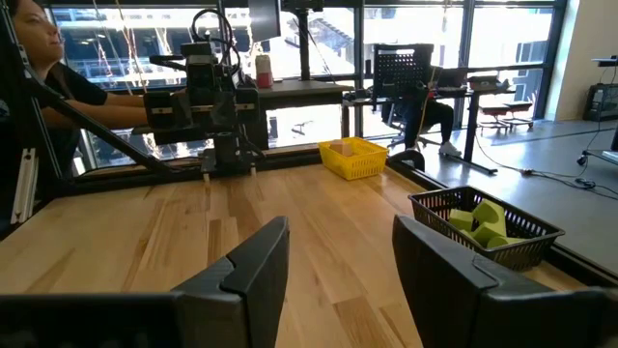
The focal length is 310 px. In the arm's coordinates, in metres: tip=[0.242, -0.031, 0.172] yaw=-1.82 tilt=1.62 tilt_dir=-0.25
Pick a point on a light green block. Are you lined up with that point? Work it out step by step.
Light green block: pixel (460, 217)
Where the gripper would land if lowered vertically: below the image
Offset right in the image: about 0.180 m
Offset up in the image: about 0.286 m
Image right, in the arm's axes = (cos(yaw), sin(yaw)) = (cos(-1.82), sin(-1.82)) = (-0.247, -0.969)
Image up, in the arm's axes = (-sin(yaw), cos(yaw)) = (0.969, -0.247)
Move = offset right * image right + offset up * image up = 0.180 * (-0.247, -0.969) + 0.286 * (0.969, -0.247) = (0.233, -0.245) m
Goal = tip + move = (0.242, -0.031) + (0.233, -0.245) = (0.475, -0.276) m
Distance to move = sqrt(0.233^2 + (-0.245)^2) = 0.338 m
Lined up (within 0.02 m)? 0.338 >= 0.02, so no
